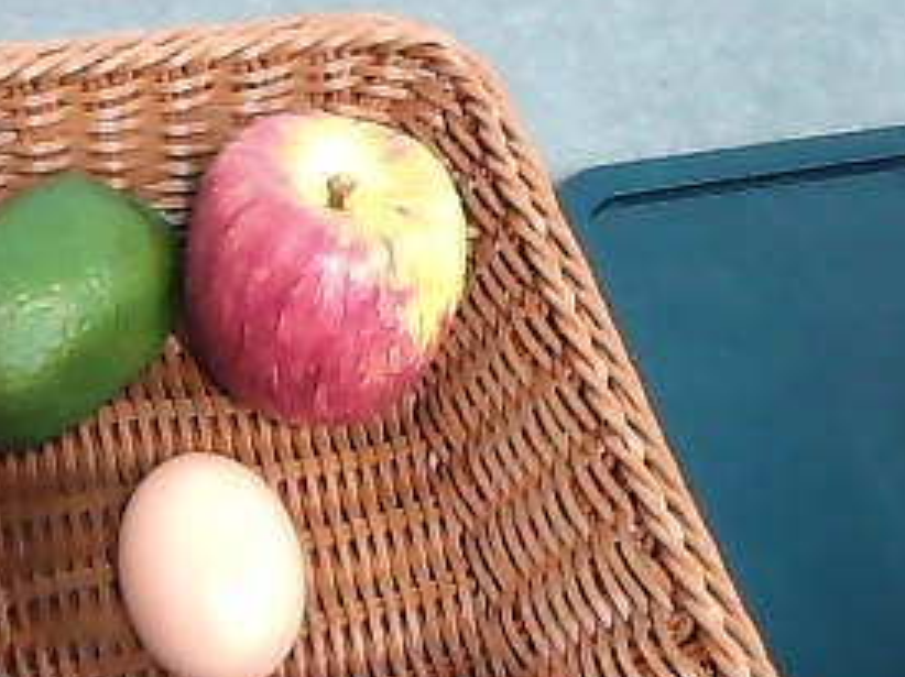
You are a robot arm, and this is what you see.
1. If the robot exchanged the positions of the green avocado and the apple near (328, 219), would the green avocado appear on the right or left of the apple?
right
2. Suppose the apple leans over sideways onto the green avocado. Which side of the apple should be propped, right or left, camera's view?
left
